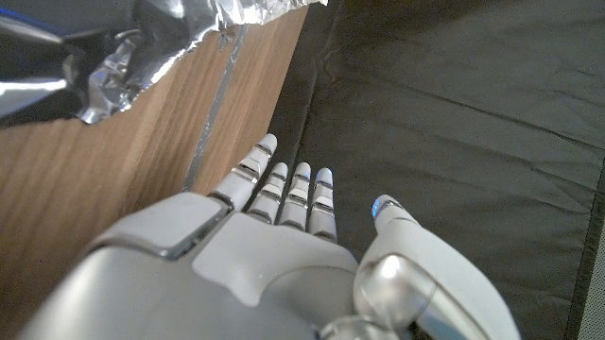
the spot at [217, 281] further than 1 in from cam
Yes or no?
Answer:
Yes.
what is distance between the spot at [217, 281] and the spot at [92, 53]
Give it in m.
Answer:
Measured in 3D, the distance from the spot at [217, 281] to the spot at [92, 53] is 0.124 m.
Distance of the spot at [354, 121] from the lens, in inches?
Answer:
The spot at [354, 121] sits 20.0 in from the camera.
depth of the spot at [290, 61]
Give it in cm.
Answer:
Seen from the camera, the spot at [290, 61] lies at a depth of 51.9 cm.
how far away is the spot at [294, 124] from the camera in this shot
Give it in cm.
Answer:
From the viewpoint of this photo, the spot at [294, 124] is 50.2 cm away.
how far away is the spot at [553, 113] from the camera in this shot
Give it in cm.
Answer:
The distance from the camera to the spot at [553, 113] is 52.2 cm.
